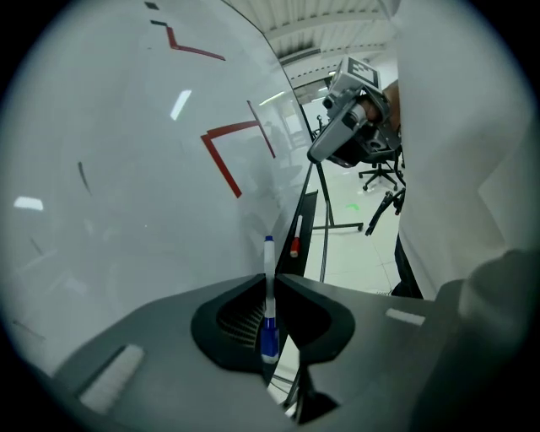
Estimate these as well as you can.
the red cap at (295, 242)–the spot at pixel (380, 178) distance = 97 inches.
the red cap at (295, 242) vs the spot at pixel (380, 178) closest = The red cap at (295, 242).
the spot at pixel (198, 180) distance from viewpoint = 4 inches.
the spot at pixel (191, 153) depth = 4 inches.
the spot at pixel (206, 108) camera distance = 5 inches.
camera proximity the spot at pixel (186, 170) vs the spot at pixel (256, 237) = The spot at pixel (186, 170).
